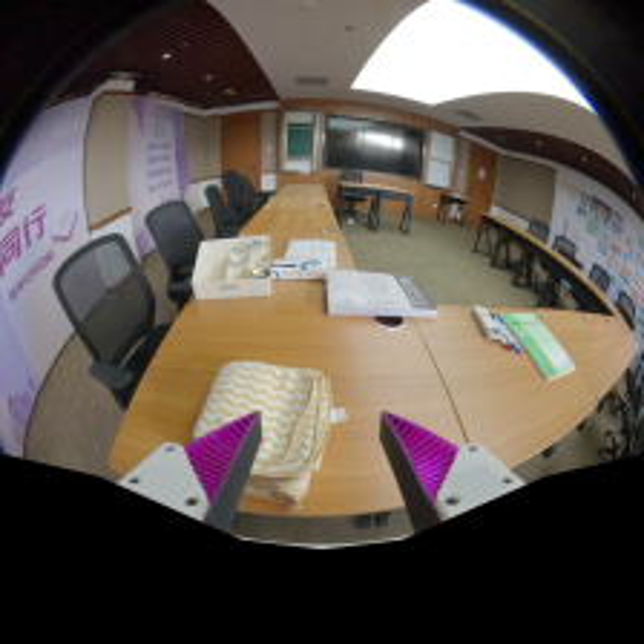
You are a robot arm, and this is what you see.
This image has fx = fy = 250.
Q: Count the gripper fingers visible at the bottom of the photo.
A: Two gripper fingers.
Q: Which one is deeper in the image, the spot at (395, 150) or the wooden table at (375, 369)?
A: spot at (395, 150)
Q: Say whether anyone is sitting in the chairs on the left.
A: No, they are empty.
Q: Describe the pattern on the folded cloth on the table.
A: It has yellowish zigzag stripes on a pale background.
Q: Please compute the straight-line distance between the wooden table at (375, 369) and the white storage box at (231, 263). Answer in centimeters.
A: 46.1
